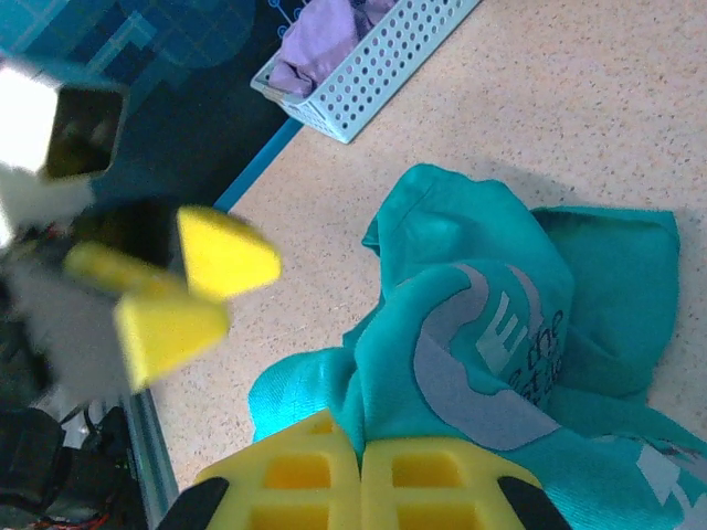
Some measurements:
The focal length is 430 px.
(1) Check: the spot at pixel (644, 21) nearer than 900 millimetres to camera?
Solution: Yes.
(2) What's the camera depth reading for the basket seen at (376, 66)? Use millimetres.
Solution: Looks like 517 millimetres.
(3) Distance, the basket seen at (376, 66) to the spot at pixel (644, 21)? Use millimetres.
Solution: Estimated: 271 millimetres.
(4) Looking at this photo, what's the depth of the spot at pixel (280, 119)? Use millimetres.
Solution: Roughly 717 millimetres.
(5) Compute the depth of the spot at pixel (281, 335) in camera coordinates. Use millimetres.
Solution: Maybe 445 millimetres.
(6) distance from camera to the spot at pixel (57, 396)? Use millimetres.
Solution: Roughly 168 millimetres.
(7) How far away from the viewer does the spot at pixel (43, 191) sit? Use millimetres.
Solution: Around 190 millimetres.
